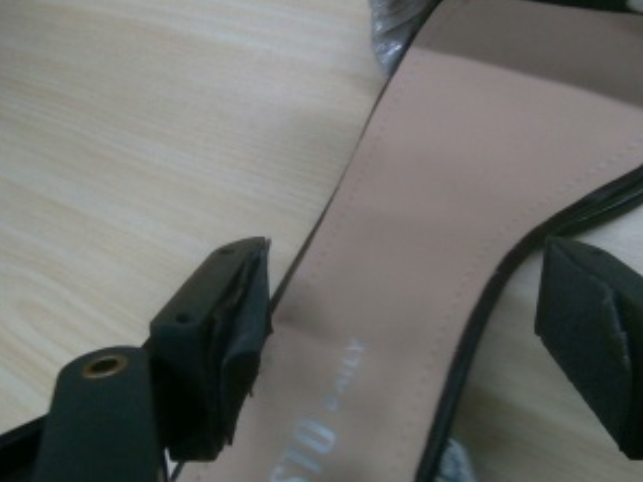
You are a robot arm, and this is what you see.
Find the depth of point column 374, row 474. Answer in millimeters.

119 mm

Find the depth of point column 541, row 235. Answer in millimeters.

126 mm

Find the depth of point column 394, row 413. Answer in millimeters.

124 mm

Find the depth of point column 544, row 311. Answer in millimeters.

93 mm

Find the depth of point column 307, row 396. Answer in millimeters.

131 mm

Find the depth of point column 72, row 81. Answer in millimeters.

205 mm

